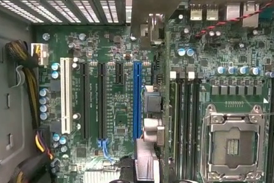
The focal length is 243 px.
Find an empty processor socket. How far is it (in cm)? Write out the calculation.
Pixel: (233, 144)
Edge pixels: (231, 181), (232, 112)
Size in the image = √((232 − 231)² + (181 − 112)²) = 69 px
Real size ≈ 8.4 cm
Depth = focal length × real size ÷ size in the image = 243 × 8.4 ÷ 69 = 29.6 cm
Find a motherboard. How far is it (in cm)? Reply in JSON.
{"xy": [244, 55], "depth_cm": 28.3}
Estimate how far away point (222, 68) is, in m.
0.277
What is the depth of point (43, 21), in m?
0.257
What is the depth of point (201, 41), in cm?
28.1
